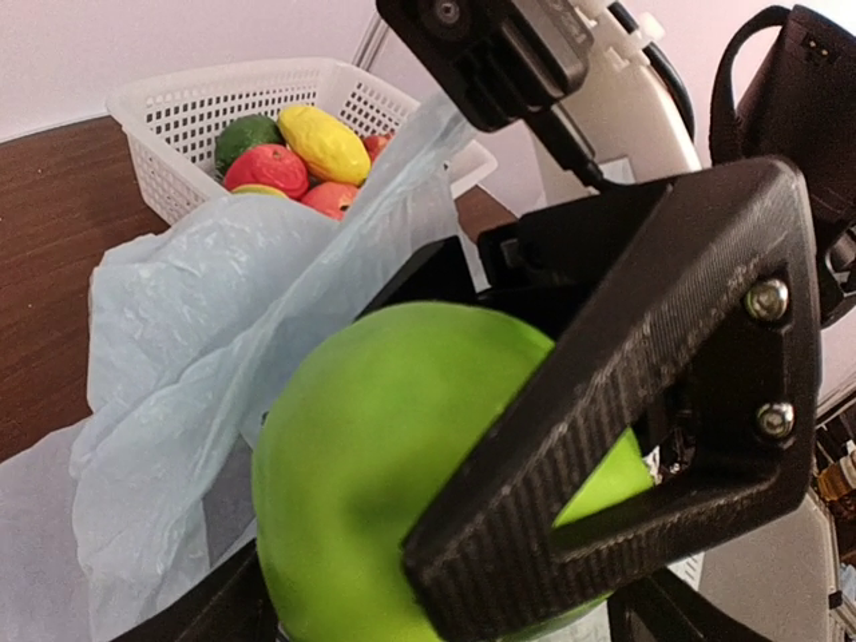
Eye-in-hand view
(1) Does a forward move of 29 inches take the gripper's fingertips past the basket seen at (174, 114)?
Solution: Yes.
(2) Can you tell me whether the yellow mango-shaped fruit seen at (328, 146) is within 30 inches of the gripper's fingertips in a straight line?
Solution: Yes.
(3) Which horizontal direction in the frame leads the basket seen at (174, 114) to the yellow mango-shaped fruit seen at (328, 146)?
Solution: Right.
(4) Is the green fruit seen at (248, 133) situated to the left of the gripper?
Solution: Yes.
